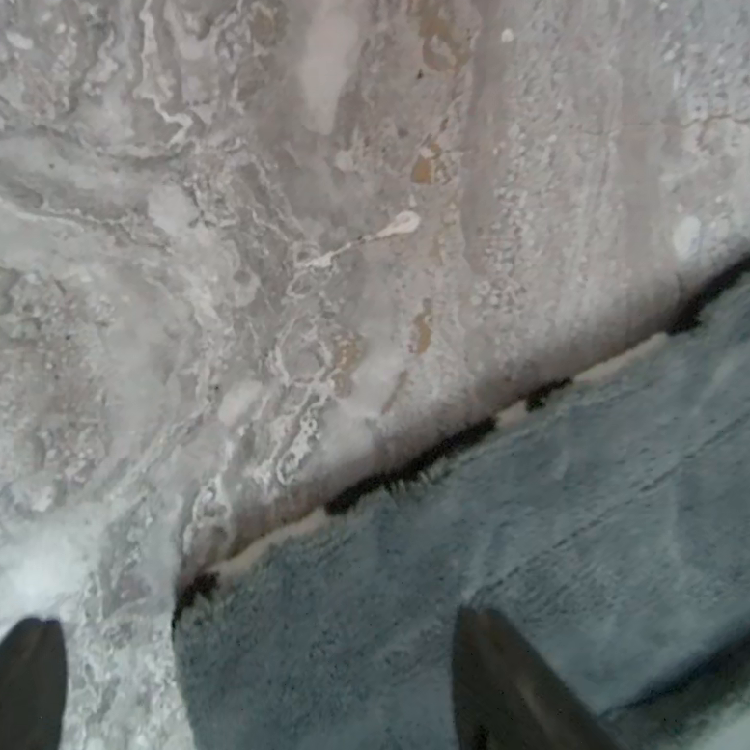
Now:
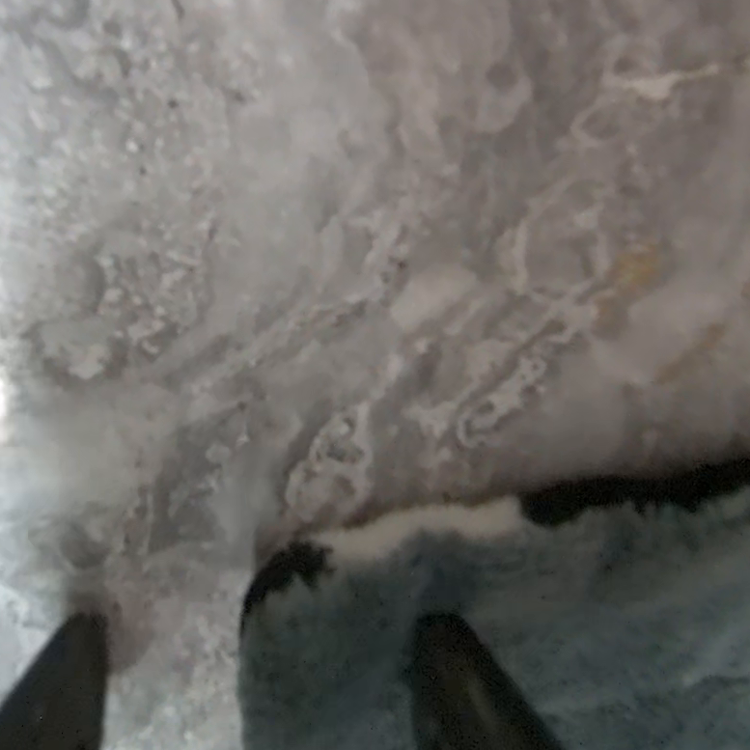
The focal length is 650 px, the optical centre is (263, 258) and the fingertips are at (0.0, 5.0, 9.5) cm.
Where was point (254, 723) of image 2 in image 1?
[191, 704]
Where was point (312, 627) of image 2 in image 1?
[211, 621]
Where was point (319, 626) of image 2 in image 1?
[215, 619]
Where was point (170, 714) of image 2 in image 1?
[141, 743]
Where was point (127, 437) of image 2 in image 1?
[75, 541]
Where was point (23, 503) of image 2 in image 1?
[14, 608]
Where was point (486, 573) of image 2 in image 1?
[312, 553]
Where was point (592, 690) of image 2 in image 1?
[412, 622]
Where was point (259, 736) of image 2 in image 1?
[195, 711]
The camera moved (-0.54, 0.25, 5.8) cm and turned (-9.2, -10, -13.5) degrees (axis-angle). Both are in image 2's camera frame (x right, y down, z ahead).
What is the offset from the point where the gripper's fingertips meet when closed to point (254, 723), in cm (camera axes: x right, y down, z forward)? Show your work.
Same point in image 1: (191, 704)
Lens distortion: small
Without the rotation = (191, 704) rotated by (9.2, 10, 13.5) degrees = (225, 547)
Disparity in y = 547 − 723 = -176 px
Pixels from centre = 547 − 258 = 289 px
Depth = (focal length × move down − pixels from centre × move ahead) / disparity = (650 × 0.25 − 289 × 5.8) / (-176) = (162.5 − 1676.2) / (-176) = -1513.7 / (-176) = 8.6 cm
Right of the camera ≈ -0.1 cm
Down from the camera ≈ 5.8 cm
From the fingertips = (right, down, depth) − fingertips = (-0.1, 5.8, 8.6) − (0.0, 5.0, 9.5) = (-0.1, 0.8, -0.9) cm
Would the fingertips close on that exact spot? yes
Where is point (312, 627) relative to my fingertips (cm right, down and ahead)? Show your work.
Same point in image 1: (211, 621)
Lens distortion: small, but non-square pixels can throw off triangulation
Depth ≈ 8.4 cm
Right of the camera ≈ 0.6 cm
Down from the camera ≈ 4.5 cm
From the fingertips = (right, down, depth) − fingertips = (0.6, 4.5, 8.4) − (0.0, 5.0, 9.5) = (0.6, -0.5, -1.1) cm
Would the fingertips close on that exact spot? yes
